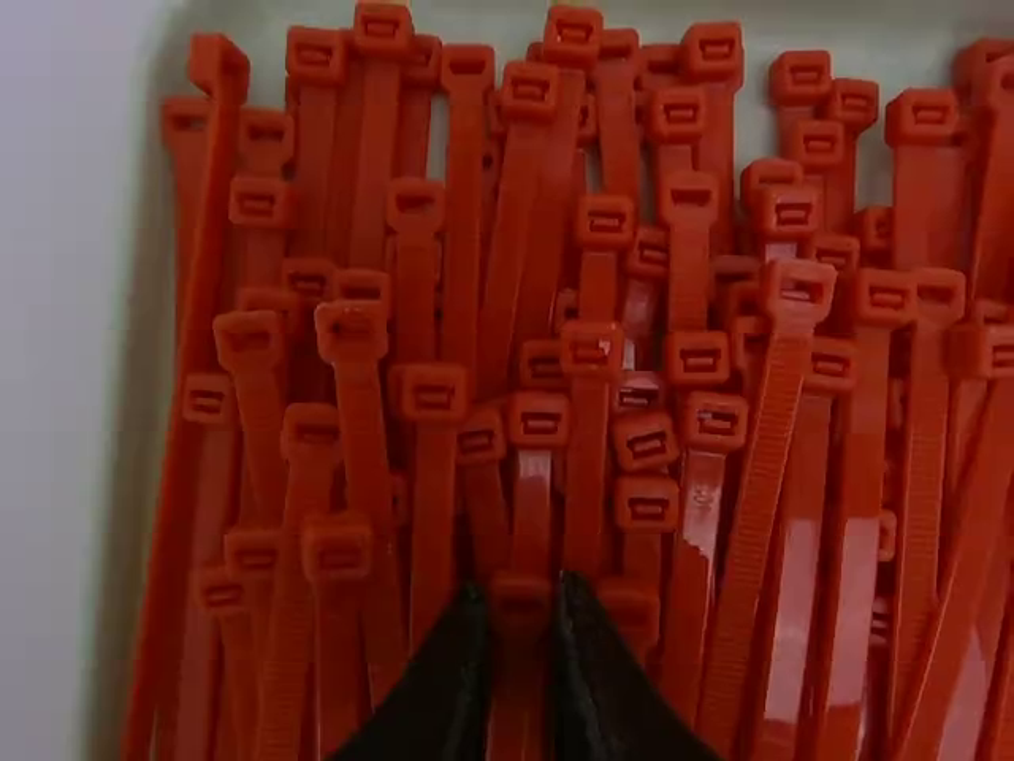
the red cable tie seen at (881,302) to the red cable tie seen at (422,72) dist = 3 inches
